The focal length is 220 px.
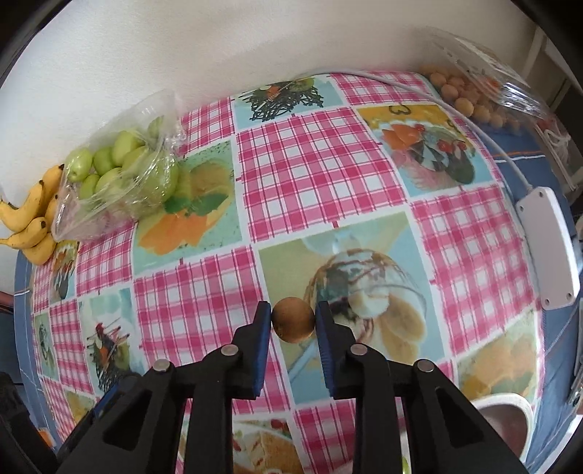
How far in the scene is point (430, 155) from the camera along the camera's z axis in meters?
0.161

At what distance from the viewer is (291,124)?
7.53 inches

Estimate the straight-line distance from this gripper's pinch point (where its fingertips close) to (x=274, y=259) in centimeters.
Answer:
4.3

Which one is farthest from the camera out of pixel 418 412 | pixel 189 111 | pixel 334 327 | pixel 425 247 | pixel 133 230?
pixel 189 111

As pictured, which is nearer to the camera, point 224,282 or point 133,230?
point 224,282

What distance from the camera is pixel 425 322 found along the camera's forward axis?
0.430 feet

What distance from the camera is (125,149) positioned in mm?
180

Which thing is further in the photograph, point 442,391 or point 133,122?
point 133,122

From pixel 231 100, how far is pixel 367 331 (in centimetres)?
27.3

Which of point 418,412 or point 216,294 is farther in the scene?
point 216,294

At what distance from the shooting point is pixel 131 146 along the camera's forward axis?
7.25 inches

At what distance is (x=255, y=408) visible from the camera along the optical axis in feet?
0.429

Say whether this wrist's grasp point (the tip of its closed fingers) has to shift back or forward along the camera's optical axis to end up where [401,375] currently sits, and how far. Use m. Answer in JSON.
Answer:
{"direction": "back", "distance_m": 0.063}

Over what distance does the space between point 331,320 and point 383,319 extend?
0.192 ft

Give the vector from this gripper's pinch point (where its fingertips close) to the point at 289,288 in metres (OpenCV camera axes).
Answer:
(-0.002, -0.010, 0.021)

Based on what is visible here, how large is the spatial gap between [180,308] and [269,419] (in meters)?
0.110

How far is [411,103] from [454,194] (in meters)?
0.124

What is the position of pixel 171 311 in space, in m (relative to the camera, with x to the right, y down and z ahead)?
(-0.096, 0.050, 0.157)

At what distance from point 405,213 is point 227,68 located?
244mm

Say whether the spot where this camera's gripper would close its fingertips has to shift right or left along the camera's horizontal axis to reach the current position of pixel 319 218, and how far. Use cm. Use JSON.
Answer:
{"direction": "right", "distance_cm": 2.0}

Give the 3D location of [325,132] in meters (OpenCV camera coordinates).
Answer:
(0.033, -0.108, 0.183)

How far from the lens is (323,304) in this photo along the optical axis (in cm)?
11.4

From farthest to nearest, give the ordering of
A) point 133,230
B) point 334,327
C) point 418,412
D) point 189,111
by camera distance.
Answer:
point 189,111 > point 133,230 > point 334,327 > point 418,412

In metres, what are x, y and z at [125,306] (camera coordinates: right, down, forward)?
(-0.157, 0.054, 0.165)

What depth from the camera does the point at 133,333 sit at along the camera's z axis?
0.157 metres

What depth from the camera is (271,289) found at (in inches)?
5.99

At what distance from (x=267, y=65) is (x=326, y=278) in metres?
0.245
